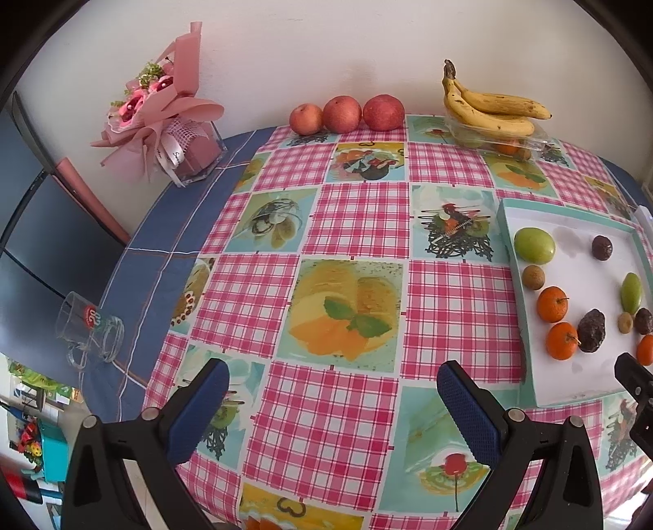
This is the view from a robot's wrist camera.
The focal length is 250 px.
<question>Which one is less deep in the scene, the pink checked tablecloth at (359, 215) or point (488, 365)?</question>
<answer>Point (488, 365)</answer>
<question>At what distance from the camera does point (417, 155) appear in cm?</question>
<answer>~33.8 centimeters</answer>
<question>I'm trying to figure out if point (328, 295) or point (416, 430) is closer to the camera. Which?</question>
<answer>Point (416, 430)</answer>
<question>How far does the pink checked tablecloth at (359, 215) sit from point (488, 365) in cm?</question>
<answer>~22.8 centimeters</answer>
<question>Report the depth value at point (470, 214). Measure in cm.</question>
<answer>~27.1 centimeters</answer>
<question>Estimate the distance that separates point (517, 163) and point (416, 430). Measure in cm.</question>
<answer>~42.1 centimeters</answer>
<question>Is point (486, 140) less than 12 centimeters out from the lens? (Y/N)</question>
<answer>N</answer>
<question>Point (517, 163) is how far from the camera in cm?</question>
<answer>~29.3 centimeters</answer>
